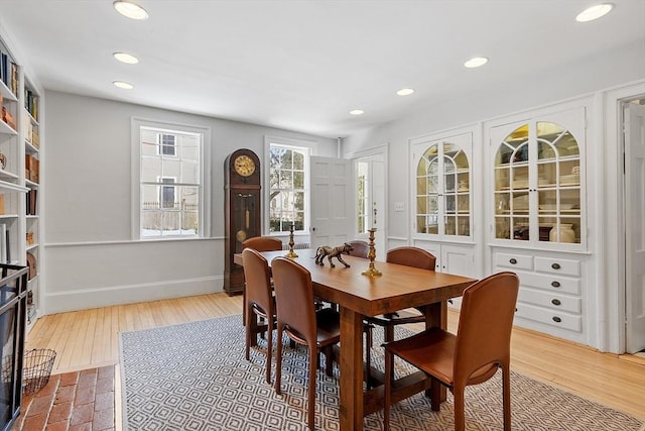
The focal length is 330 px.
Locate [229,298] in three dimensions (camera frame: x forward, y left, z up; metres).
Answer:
(4.54, 1.26, -1.12)

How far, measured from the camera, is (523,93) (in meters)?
3.40

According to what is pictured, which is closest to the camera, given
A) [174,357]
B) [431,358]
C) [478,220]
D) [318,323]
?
[431,358]

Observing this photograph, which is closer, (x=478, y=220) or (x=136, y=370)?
(x=136, y=370)

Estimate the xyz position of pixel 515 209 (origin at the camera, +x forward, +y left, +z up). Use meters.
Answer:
(3.50, -2.02, 0.06)

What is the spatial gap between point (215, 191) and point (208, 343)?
2.42 meters

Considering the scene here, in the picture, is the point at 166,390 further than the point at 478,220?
No

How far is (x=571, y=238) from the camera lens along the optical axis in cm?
308

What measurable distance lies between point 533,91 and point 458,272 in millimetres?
2095

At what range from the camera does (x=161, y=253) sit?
4.46 metres

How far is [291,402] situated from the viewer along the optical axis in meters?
2.09

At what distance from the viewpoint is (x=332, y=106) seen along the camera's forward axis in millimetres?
4273

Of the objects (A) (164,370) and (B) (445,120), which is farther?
(B) (445,120)

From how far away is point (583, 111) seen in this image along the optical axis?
117 inches

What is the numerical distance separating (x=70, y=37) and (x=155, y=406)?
109 inches

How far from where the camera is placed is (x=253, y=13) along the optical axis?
2.27 metres

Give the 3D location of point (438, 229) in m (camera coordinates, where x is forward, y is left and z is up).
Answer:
(4.27, -1.48, -0.18)

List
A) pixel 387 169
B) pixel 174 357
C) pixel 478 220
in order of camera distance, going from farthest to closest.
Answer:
pixel 387 169 → pixel 478 220 → pixel 174 357

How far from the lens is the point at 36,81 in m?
3.43

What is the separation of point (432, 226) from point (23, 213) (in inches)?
170

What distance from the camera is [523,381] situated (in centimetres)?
236

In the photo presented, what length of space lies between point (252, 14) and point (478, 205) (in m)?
2.98

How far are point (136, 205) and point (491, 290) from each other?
4.25m
